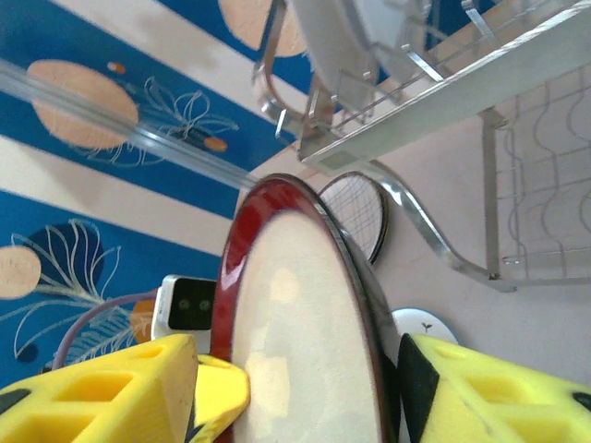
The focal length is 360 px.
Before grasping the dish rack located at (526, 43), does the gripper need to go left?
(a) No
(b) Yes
a
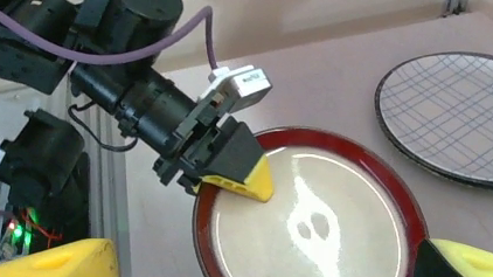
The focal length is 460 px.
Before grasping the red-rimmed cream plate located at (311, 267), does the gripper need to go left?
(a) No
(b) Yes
a
